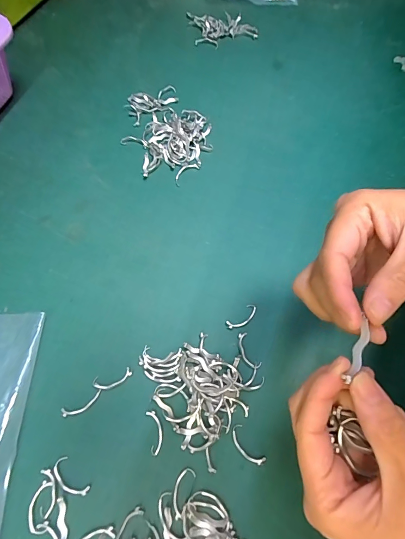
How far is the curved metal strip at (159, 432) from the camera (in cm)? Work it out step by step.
Opposite edges: (151, 410), (158, 454)
True size ≈ 3.5 cm
Apparent size = √((158 − 151)² + (454 − 410)²) = 45 px
Focal length ≈ 340 px
Distance from the camera = focal length × true size / apparent size = 340 × 3.5 / 45 = 26.4 cm
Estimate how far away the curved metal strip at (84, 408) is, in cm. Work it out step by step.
Opposite edges: (64, 417), (105, 386)
True size ≈ 4.2 cm
Apparent size = √((105 − 64)² + (417 − 386)²) = 51 px
Distance from the camera = focal length × true size / apparent size = 340 × 4.2 / 51 = 28.0 cm
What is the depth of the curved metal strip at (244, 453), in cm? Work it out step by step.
Opposite edges: (233, 428), (261, 465)
True size ≈ 3.7 cm
Apparent size = √((261 − 233)² + (465 − 428)²) = 46 px
Distance from the camera = focal length × true size / apparent size = 340 × 3.7 / 46 = 27.3 cm
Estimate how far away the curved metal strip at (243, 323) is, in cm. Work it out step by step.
Opposite edges: (227, 328), (256, 307)
True size ≈ 3.3 cm
Apparent size = √((256 − 227)² + (328 − 307)²) = 36 px
Distance from the camera = focal length × true size / apparent size = 340 × 3.3 / 36 = 31.2 cm
